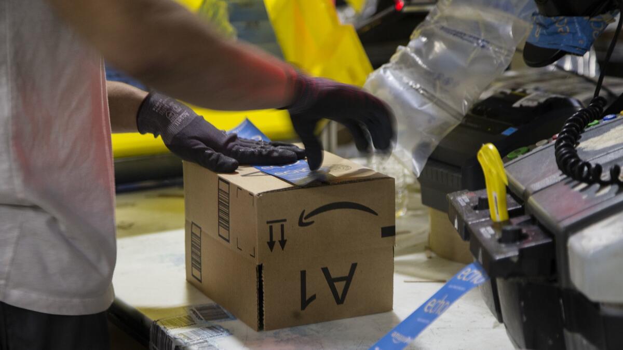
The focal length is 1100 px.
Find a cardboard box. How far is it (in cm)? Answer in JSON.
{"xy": [292, 244], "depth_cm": 126.2}
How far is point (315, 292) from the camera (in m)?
1.290
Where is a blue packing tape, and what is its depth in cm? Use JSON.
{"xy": [280, 171], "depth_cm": 131.6}
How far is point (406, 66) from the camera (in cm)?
155.4
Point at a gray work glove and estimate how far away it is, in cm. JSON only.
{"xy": [207, 138], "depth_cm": 136.6}
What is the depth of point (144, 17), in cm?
101.2
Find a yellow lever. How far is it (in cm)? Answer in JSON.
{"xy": [494, 181], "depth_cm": 100.3}
